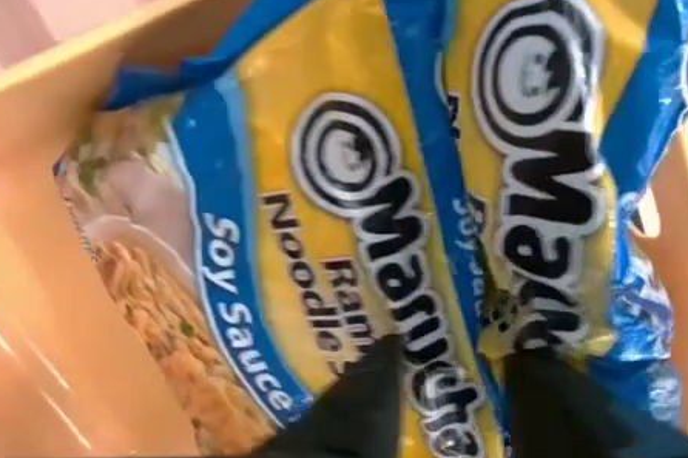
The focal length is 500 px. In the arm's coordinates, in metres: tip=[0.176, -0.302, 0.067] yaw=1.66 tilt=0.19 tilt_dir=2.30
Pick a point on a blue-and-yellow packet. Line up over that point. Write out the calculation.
Blue-and-yellow packet: at (462, 321)
Spot straight below the gripper: (459, 355)
Error right in the picture ≈ -0.002 m
Error up in the picture ≈ 0.011 m
Picture right, in the arm's axes = (cos(yaw), sin(yaw)) = (cos(1.66), sin(1.66)) = (-0.089, 0.996)
Picture up, in the arm's axes = (-sin(yaw), cos(yaw)) = (-0.996, -0.089)
Move = error right × picture right + error up × picture up = -0.002 × (-0.089, 0.996) + 0.011 × (-0.996, -0.089) = (-0.011, -0.003) m
Target = tip + move = (0.176, -0.302) + (-0.011, -0.003) = (0.165, -0.305) m
Distance to move = √((-0.011)² + (-0.003)²) = 0.011 m
Lined up already (within 0.02 m)? 0.011 < 0.02, so yes
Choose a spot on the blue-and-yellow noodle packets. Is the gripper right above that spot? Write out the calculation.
Blue-and-yellow noodle packets: at (370, 193)
Spot straight below the gripper: (459, 355)
Error right in the picture ≈ -0.019 m
Error up in the picture ≈ 0.036 m
Picture right, in the arm's axes = (cos(yaw), sin(yaw)) = (cos(1.66), sin(1.66)) = (-0.089, 0.996)
Picture up, in the arm's axes = (-sin(yaw), cos(yaw)) = (-0.996, -0.089)
Move = error right × picture right + error up × picture up = -0.019 × (-0.089, 0.996) + 0.036 × (-0.996, -0.089) = (-0.034, -0.022) m
Target = tip + move = (0.176, -0.302) + (-0.034, -0.022) = (0.142, -0.324) m
Distance to move = √((-0.034)² + (-0.022)²) = 0.040 m
Lined up (within 0.02 m)? 0.040 ≥ 0.02, so no
